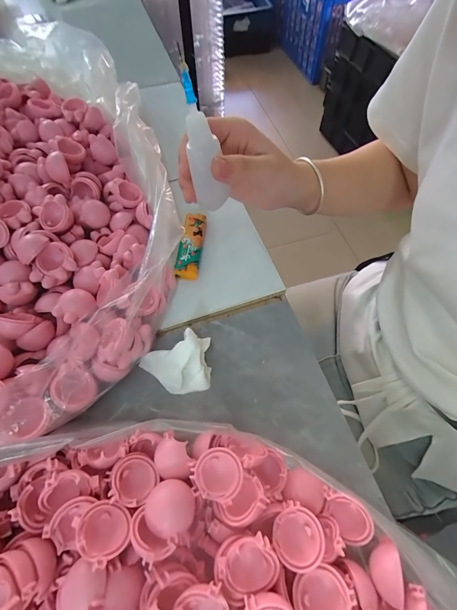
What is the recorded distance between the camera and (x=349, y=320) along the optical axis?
40.7cm

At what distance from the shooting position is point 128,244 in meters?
0.277

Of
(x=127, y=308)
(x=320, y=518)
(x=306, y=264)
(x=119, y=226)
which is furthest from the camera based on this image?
(x=306, y=264)

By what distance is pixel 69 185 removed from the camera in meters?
0.302

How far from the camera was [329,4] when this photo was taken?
1664mm

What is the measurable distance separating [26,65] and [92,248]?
1.091 ft

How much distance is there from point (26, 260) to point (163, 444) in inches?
7.27

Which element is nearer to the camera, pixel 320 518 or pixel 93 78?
pixel 320 518

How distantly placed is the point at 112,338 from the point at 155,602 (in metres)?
0.151

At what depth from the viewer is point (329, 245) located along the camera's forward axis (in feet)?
1.876

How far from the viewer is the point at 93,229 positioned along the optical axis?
0.295m

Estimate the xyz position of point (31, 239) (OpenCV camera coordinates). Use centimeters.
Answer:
(-16.3, -5.4, 24.6)

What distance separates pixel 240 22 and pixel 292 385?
2735 millimetres

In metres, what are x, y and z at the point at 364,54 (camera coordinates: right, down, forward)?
(0.558, -1.027, 1.217)

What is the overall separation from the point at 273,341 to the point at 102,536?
178 mm

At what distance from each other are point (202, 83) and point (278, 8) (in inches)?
49.30

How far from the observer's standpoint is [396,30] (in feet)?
3.599

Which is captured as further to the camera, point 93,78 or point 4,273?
point 93,78

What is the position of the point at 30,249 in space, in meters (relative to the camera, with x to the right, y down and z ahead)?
(-0.162, -0.046, 0.242)

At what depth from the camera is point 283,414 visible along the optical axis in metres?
0.235

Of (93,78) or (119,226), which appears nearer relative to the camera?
(119,226)

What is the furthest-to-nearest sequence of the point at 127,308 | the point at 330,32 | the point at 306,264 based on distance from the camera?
the point at 330,32
the point at 306,264
the point at 127,308

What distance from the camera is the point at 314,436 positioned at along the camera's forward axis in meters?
0.229
